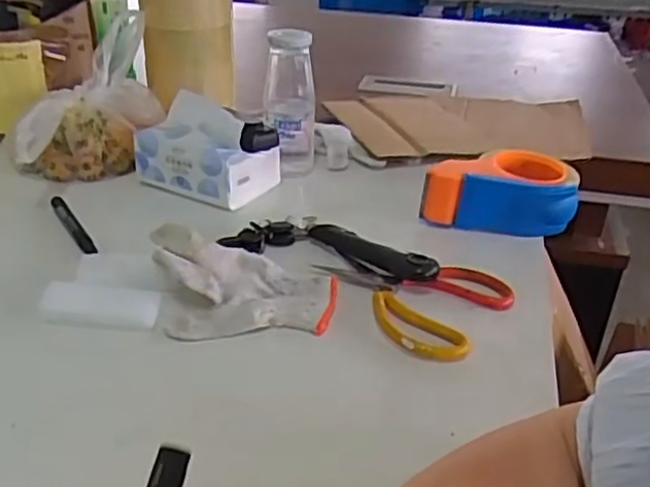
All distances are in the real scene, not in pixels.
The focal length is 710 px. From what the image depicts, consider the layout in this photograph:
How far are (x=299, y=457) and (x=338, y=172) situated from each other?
472mm

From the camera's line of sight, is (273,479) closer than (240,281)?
Yes

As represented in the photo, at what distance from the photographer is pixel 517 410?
517 millimetres

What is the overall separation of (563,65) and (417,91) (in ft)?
1.14

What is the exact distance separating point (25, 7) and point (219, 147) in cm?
39.3

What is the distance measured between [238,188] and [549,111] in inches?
22.49

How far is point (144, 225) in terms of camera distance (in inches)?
28.39

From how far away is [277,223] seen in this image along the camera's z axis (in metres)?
0.73

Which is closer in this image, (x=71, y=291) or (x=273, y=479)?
(x=273, y=479)

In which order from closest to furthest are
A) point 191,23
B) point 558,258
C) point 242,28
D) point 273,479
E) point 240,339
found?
point 273,479, point 240,339, point 191,23, point 558,258, point 242,28

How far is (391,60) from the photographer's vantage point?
52.46 inches

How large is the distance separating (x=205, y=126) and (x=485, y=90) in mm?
585

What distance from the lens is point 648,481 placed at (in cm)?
32.4

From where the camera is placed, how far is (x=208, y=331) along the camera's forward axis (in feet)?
1.90

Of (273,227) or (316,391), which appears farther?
(273,227)

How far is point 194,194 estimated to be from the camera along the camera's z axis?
31.09 inches

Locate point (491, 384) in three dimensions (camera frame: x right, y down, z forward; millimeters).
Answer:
(128, 108, 542)

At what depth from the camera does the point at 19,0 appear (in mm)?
938

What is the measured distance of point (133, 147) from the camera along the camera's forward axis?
0.85 meters

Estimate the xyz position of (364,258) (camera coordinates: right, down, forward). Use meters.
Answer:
(0.036, 0.015, 0.666)

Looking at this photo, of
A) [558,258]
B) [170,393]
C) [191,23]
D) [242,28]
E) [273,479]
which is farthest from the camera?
[242,28]

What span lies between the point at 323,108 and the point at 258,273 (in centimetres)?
50.3

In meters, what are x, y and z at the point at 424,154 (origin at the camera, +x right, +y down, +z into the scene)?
(0.127, -0.112, 0.910)
